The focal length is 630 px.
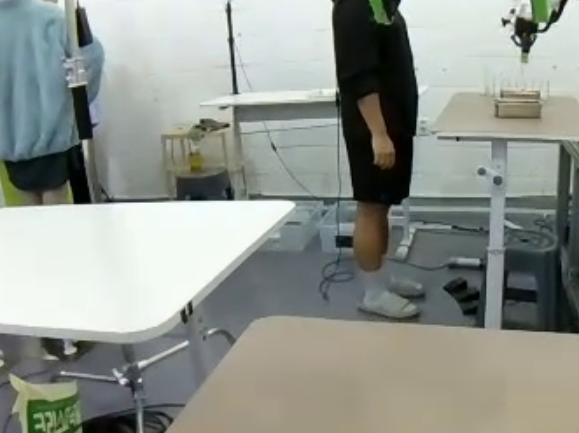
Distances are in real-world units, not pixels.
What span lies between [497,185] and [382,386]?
5.195 feet

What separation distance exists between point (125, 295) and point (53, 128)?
1642 millimetres

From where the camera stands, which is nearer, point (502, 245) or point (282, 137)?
point (502, 245)

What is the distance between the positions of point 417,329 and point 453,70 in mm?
3053

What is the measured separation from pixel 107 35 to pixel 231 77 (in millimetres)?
931

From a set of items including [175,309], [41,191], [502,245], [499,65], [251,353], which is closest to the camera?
[251,353]

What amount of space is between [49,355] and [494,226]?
1.833 m

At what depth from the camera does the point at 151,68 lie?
3.989 meters

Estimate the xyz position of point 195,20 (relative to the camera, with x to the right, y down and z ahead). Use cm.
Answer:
(-59.4, -122.8, 380.4)

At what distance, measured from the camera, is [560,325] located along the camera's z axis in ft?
6.891

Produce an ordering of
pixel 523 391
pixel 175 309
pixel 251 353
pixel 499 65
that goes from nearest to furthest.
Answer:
pixel 523 391 → pixel 251 353 → pixel 175 309 → pixel 499 65

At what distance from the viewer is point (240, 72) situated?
3819mm

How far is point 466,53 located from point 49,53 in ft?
7.418

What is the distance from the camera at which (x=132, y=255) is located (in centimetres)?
103.1

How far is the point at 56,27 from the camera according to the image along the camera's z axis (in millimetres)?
2253

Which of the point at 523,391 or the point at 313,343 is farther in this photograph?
the point at 313,343

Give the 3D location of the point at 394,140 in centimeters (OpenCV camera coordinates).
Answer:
(37.4, -27.9, 226.2)

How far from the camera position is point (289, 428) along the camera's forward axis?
1.773 ft

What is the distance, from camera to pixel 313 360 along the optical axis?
0.655 metres

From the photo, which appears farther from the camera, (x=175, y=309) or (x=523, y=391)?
(x=175, y=309)

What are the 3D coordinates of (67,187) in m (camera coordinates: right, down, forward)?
(-0.892, -0.131, 2.451)

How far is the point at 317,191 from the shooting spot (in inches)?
150.60

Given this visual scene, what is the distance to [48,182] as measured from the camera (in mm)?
2380
